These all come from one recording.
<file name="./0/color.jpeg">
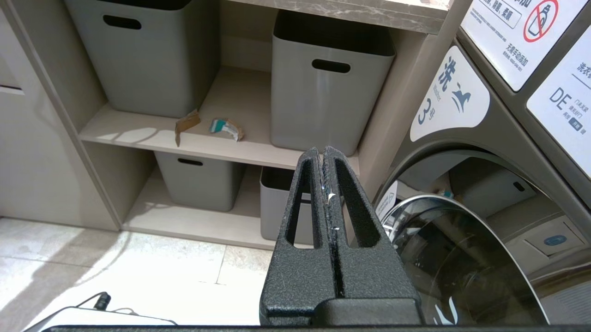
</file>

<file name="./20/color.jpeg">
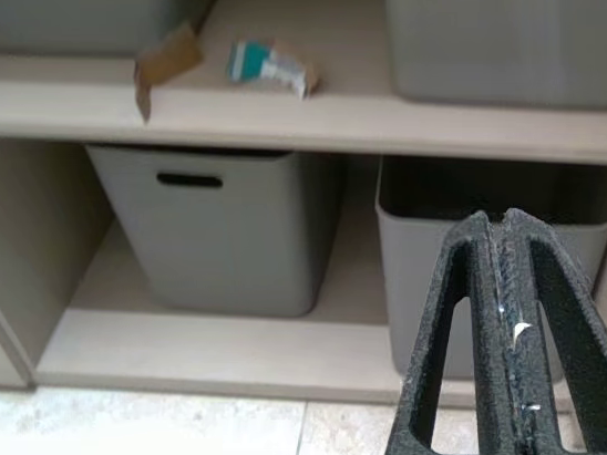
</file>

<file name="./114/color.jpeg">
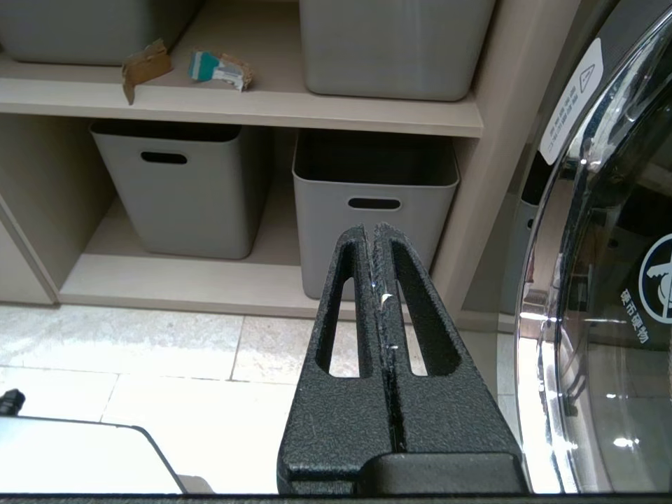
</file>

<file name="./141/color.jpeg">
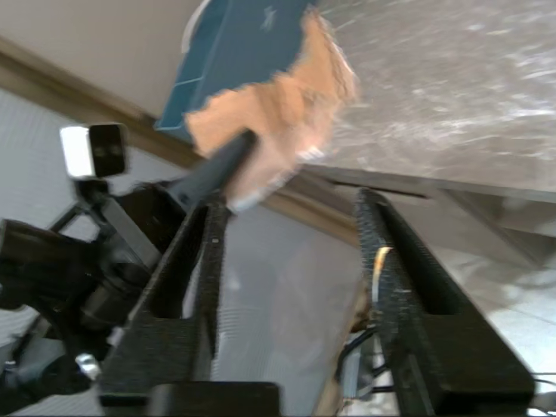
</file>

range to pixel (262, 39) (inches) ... 28
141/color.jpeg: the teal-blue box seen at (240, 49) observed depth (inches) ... 27
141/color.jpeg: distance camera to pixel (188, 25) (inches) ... 29
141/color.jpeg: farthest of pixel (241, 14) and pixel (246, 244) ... pixel (246, 244)
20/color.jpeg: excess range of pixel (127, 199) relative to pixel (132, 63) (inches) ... 5
